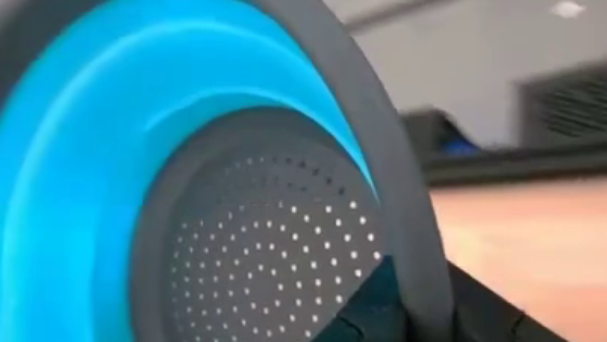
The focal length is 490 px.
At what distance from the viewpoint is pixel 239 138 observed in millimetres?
165

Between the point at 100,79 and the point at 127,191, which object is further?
the point at 127,191

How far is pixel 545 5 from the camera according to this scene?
1450mm

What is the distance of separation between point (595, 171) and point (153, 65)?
9.96 inches

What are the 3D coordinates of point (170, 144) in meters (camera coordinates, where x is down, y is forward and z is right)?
(-0.009, 0.178, -0.046)

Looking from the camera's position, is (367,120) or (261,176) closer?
(367,120)

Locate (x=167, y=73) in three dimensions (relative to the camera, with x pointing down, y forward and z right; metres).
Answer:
(-0.030, 0.160, -0.042)

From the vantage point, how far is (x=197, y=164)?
176 millimetres

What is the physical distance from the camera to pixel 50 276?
0.176 m

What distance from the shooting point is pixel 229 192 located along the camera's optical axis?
166mm

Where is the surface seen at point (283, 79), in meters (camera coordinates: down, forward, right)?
(-0.026, 0.145, -0.005)

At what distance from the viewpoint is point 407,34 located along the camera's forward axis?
1893 millimetres

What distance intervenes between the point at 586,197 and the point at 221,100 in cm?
23.3

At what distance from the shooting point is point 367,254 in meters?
0.135

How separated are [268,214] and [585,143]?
0.228 metres

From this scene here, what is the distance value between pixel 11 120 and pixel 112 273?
0.061 metres

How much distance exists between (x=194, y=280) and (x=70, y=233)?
47mm

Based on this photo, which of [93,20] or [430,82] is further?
[430,82]

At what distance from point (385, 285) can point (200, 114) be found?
4.12 inches

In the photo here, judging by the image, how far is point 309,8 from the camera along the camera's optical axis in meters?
0.092

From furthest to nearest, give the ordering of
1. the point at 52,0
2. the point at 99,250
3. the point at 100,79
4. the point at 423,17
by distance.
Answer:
the point at 423,17 > the point at 99,250 > the point at 100,79 > the point at 52,0

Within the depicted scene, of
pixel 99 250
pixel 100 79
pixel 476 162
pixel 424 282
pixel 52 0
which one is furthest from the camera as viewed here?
pixel 476 162

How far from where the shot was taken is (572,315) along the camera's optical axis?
0.256 m
